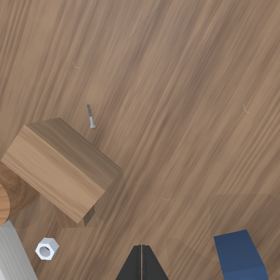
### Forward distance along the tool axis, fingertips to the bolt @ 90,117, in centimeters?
Roughly 9 centimeters.

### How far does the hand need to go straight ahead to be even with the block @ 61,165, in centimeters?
Roughly 4 centimeters.

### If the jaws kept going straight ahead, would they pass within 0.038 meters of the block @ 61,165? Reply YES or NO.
NO.

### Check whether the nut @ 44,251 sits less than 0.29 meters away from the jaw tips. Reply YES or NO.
YES.

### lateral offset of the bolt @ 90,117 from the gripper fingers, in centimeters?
5 centimeters to the left.

